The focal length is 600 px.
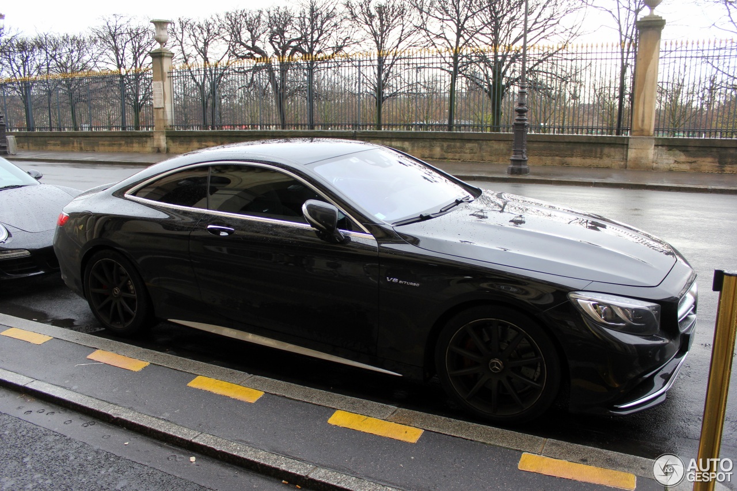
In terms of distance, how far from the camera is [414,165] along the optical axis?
4.64 meters

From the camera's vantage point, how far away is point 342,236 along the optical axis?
137 inches

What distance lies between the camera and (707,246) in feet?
24.2

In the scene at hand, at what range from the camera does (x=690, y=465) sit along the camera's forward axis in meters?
2.83

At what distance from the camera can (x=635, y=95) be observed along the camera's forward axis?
54.7 feet

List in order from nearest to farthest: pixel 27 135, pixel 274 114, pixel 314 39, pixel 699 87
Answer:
pixel 699 87
pixel 274 114
pixel 27 135
pixel 314 39

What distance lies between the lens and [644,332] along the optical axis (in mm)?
2879

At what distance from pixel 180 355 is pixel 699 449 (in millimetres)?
3326

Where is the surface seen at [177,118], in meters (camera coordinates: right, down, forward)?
(-7.69, -5.11, 24.17)

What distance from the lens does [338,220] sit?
3.58 meters

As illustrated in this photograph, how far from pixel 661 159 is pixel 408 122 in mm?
7668

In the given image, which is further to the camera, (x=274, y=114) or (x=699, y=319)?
(x=274, y=114)

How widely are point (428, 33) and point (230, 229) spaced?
1244 inches

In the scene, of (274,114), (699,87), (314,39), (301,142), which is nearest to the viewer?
(301,142)

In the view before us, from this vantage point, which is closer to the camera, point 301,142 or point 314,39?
point 301,142

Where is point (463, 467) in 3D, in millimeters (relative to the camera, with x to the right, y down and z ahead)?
(441, 1025, 2783)

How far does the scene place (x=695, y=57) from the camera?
16.3m

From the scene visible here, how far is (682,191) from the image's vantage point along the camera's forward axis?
1326cm

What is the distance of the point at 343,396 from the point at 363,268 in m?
0.77

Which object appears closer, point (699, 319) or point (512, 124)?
point (699, 319)

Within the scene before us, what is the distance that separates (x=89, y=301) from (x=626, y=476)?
395 centimetres

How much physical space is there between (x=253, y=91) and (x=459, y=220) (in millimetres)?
19587

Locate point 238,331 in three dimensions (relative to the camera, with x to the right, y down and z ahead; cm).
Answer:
(-87, 58, 402)
